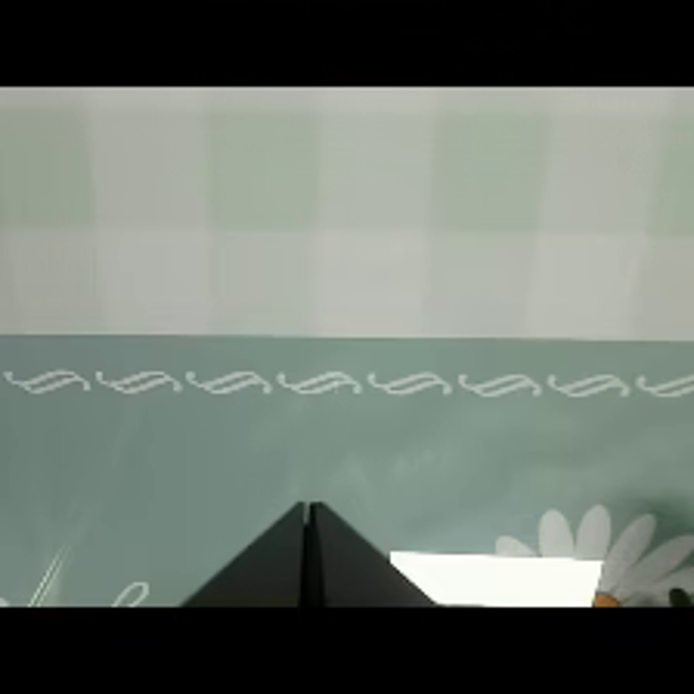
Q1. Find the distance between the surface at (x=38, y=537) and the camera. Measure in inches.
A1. 13 inches

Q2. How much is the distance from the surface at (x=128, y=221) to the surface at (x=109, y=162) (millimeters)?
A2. 22 millimeters

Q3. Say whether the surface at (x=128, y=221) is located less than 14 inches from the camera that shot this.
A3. yep

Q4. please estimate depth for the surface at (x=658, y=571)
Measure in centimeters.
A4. 33 centimeters

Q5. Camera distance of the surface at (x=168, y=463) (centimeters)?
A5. 31 centimeters

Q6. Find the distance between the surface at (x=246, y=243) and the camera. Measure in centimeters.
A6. 27 centimeters

